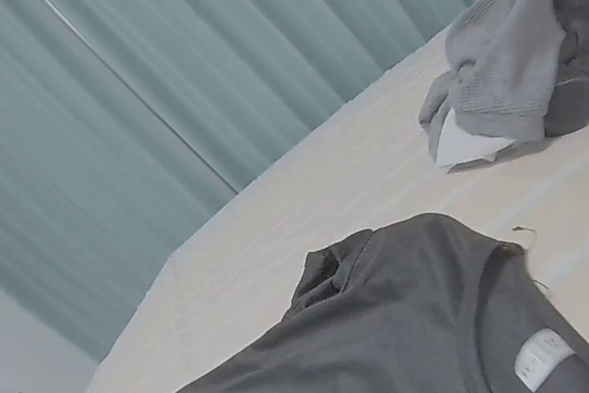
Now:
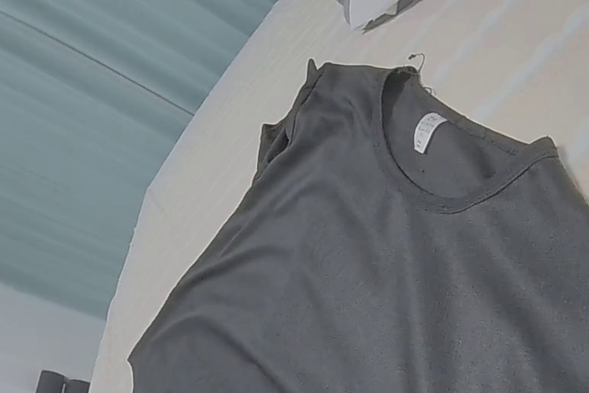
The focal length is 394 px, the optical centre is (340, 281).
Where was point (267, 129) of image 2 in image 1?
[313, 254]
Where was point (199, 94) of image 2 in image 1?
[247, 174]
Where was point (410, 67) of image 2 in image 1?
[516, 244]
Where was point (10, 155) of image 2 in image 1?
[49, 176]
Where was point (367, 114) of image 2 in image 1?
[453, 295]
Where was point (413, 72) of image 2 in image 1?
[519, 252]
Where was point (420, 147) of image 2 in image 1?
[530, 380]
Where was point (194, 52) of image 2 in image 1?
[251, 130]
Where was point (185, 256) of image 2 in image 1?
[187, 363]
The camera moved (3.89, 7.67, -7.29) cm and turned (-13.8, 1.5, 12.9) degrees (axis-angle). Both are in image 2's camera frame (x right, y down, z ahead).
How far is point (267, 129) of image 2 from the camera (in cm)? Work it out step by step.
Match in image 1: (313, 254)
Lens distortion: too large to triangulate
Depth by eye: about 49.6 cm
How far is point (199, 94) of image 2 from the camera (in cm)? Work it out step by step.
Match in image 1: (247, 174)
Lens distortion: too large to triangulate
Depth by eye: about 156.1 cm
